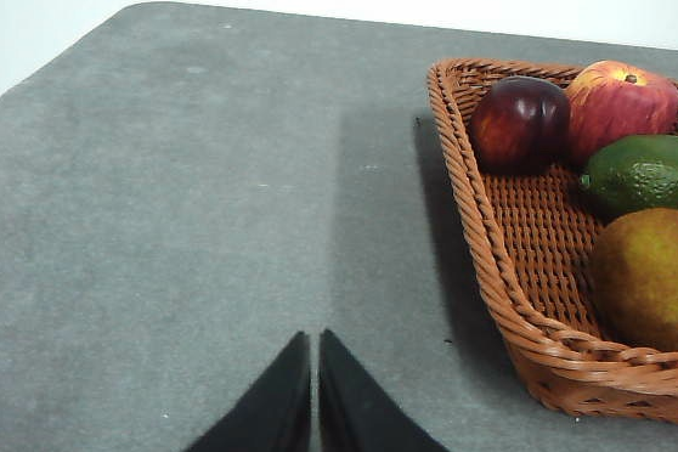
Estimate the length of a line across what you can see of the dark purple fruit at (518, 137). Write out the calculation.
Actual size ≈ 6.5 cm
Edges: (518, 75), (518, 174)
Size in the image = 174 − 75 = 99 px
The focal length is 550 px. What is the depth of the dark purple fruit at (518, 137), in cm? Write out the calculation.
Distance = focal length × actual size ÷ size in the image = 550 × 6.5 ÷ 99 = 36.1 cm
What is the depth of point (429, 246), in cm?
32.8
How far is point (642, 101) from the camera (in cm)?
34.4
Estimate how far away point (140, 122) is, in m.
0.43
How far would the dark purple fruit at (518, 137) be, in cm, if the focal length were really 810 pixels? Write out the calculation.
Distance = focal length × actual size ÷ size in the image = 810 × 6.5 ÷ 99 = 53.2 cm
